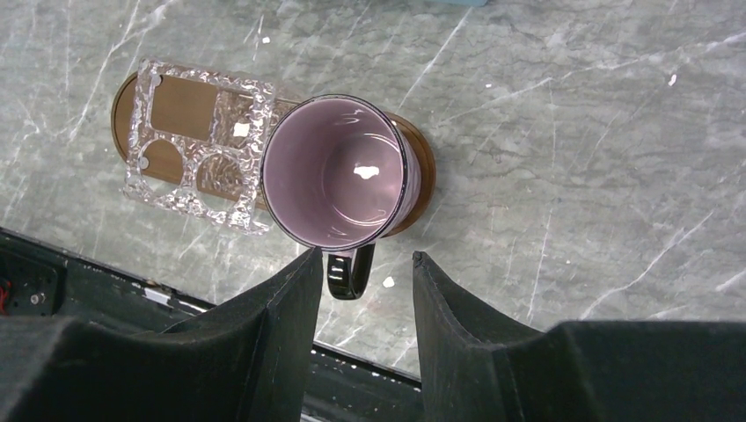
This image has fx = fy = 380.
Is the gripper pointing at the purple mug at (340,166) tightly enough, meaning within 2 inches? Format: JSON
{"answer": false}
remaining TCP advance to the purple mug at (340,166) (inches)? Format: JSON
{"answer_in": 5.4}
